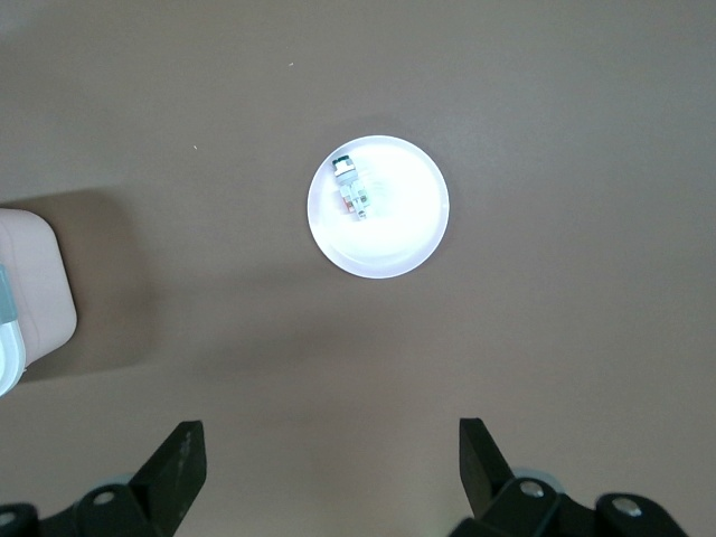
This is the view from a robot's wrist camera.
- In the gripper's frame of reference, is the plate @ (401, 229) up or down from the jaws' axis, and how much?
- Should be 6.5 cm up.
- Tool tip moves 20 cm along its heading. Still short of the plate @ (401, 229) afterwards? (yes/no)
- Yes
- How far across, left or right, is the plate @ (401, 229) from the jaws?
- Just about 6.9 cm right.
